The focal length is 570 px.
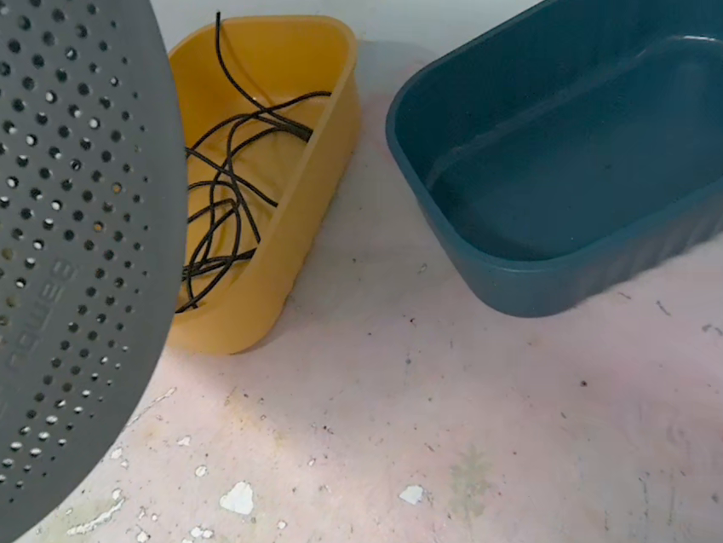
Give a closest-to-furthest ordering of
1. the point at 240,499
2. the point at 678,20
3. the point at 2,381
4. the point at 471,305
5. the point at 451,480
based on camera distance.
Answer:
the point at 2,381 < the point at 451,480 < the point at 240,499 < the point at 471,305 < the point at 678,20

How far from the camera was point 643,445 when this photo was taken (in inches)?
11.27

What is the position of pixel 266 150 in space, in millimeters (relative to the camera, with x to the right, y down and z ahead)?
(-76, -88, 469)

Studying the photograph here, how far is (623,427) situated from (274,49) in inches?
13.84

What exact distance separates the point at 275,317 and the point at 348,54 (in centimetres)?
17.3

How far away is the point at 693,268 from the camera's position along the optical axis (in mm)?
332

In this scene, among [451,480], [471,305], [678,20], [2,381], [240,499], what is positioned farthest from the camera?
[678,20]

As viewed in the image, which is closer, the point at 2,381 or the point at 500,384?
the point at 2,381

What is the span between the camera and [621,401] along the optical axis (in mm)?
300

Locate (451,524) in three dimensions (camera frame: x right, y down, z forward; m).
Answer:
(0.046, 0.121, 0.285)

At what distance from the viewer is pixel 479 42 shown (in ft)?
1.229

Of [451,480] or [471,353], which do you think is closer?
[451,480]

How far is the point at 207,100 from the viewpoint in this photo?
19.19 inches

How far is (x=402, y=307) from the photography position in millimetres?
362

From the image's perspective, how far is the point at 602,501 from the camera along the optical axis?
0.276 m

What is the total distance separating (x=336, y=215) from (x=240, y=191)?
0.070m

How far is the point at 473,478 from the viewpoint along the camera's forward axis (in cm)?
29.5

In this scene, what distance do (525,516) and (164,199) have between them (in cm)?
23.3

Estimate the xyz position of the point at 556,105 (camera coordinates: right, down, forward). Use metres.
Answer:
(0.132, -0.103, 0.416)

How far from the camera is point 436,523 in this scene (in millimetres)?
287

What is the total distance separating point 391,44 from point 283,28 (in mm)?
101

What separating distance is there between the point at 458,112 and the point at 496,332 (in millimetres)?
144

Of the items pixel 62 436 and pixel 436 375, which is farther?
pixel 436 375
